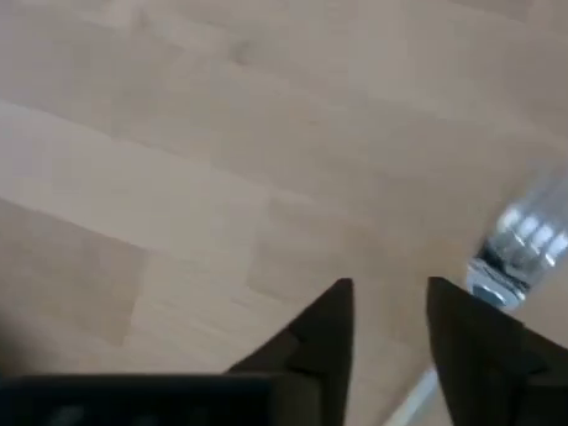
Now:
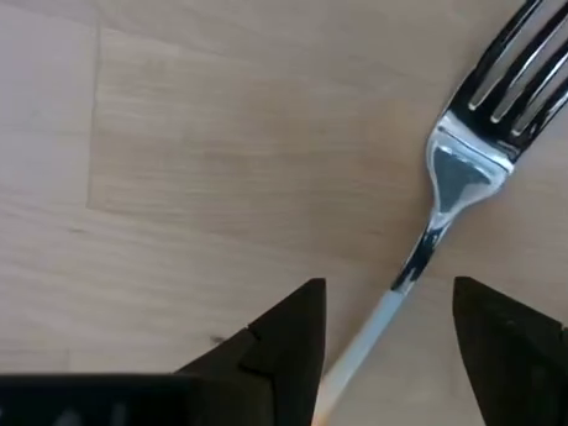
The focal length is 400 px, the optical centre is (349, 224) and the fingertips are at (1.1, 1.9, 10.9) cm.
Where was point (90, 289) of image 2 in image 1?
[239, 341]
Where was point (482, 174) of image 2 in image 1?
[499, 299]
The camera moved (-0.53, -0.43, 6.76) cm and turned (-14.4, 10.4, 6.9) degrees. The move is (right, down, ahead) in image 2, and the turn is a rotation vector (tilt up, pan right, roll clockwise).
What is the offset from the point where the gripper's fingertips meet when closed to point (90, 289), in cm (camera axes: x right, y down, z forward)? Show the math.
In image 1: (239, 341)
Lens distortion: small
Corrected for the turn = (239, 341) rotated by (14.4, -10.4, -6.9) degrees = (172, 258)
Disparity in x = 172 − 90 = 82 px
Pixels from centre = 172 − 349 = -177 px
Depth = (focal length × move right − pixels from centre × move ahead) / disparity = (400 × (-0.53) − (-177) × 6.76) / 82 = (-212 − (-1196.52)) / 82 = 984.52 / 82 = 12.0 cm
Right of the camera = (x − centre x) × depth / focal length = (90 − 349) × 12.0 / 400 = -7.8 cm
Down from the camera = (y − centre y) × depth / focal length = (289 − 224) × 12.0 / 400 = 1.9 cm
Offset = (right, down, depth) − fingertips = (-7.8, 1.9, 12.0) − (1.1, 1.9, 10.9) = (-8.9, 0.0, 1.1) cm
Between the fingers? no
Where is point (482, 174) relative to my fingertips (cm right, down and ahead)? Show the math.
In image 1: (499, 299)
Lens distortion: small
Corrected for the turn = (499, 299) rotated by (14.4, -10.4, -6.9) degrees = (421, 183)
Disparity in x = 421 − 482 = -61 px
Pixels from centre = 421 − 349 = 72 px
Depth = (focal length × move right − pixels from centre × move ahead) / disparity = (400 × (-0.53) − 72 × 6.76) / (-61) = (-212 − 486.72) / (-61) = -698.72 / (-61) = 11.5 cm
Right of the camera = (x − centre x) × depth / focal length = (482 − 349) × 11.5 / 400 = 3.8 cm
Down from the camera = (y − centre y) × depth / focal length = (174 − 224) × 11.5 / 400 = -1.4 cm
Offset = (right, down, depth) − fingertips = (3.8, -1.4, 11.5) − (1.1, 1.9, 10.9) = (2.7, -3.3, 0.6) cm
Between the fingers? no
